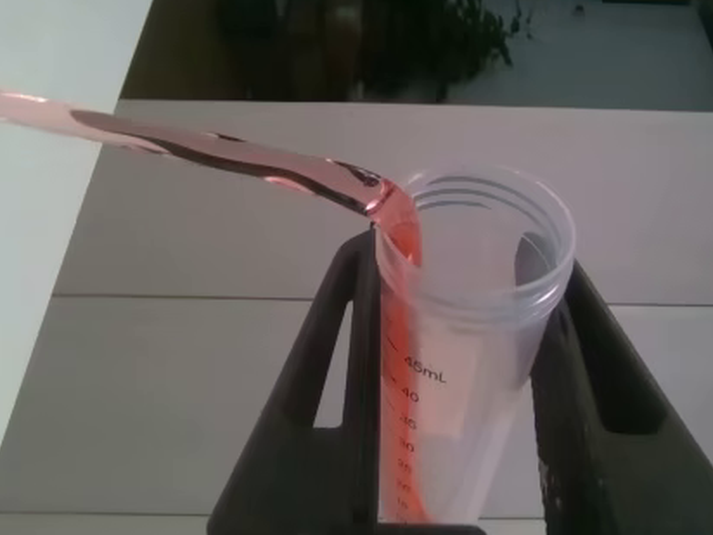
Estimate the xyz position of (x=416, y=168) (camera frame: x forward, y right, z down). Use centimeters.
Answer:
(114.1, 12.4, -20.0)

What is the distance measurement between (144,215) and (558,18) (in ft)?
13.425

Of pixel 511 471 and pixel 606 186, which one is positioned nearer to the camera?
pixel 511 471

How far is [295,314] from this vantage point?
1.097m

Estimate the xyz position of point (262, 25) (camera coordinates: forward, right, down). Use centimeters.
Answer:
(300.8, -48.7, -126.9)

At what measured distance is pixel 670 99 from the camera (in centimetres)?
395.0

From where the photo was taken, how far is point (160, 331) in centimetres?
109.0

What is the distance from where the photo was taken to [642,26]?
4.191 m

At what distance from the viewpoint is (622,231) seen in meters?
1.139

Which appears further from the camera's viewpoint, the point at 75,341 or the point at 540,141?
the point at 540,141

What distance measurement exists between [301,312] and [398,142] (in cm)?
39.6

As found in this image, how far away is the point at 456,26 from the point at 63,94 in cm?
408.8

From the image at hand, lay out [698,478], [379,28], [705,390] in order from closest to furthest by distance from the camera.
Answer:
[698,478] → [705,390] → [379,28]

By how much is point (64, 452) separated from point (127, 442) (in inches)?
4.06

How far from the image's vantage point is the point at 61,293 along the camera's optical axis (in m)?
1.123

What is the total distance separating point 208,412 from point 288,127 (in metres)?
0.578

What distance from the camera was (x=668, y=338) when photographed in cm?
109.5

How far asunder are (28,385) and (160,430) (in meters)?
0.256

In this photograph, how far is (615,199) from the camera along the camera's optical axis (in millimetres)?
1151

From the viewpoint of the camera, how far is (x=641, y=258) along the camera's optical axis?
112.8 cm

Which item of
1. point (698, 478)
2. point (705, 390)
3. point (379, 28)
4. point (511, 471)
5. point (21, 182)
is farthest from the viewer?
point (379, 28)

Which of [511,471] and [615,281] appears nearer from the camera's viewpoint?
[511,471]

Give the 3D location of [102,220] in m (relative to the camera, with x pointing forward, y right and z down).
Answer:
(1.148, -0.495, -0.091)
